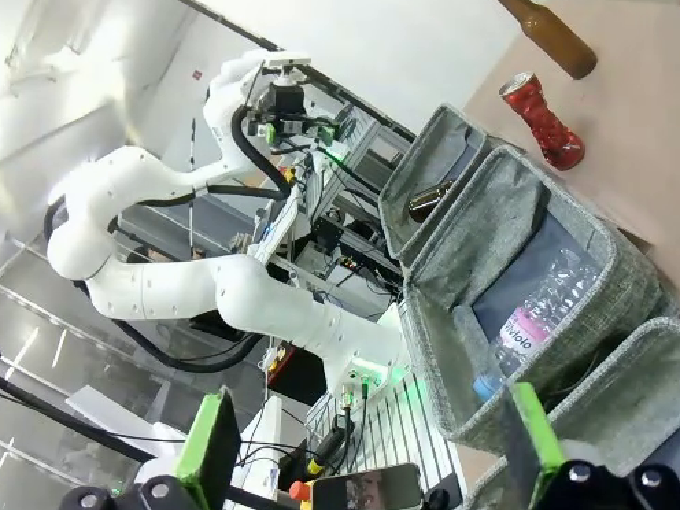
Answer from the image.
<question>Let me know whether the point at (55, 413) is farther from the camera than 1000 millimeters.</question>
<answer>nope</answer>
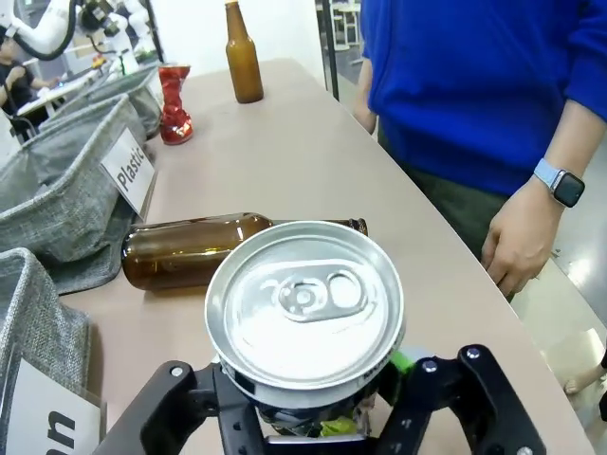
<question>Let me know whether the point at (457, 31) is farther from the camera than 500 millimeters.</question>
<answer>nope</answer>
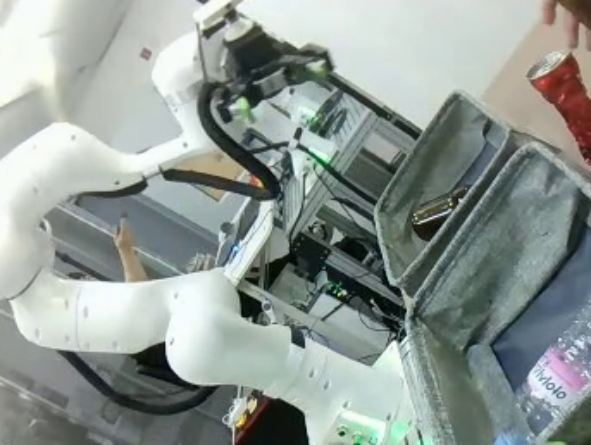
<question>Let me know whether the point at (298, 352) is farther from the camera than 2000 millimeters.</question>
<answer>nope</answer>
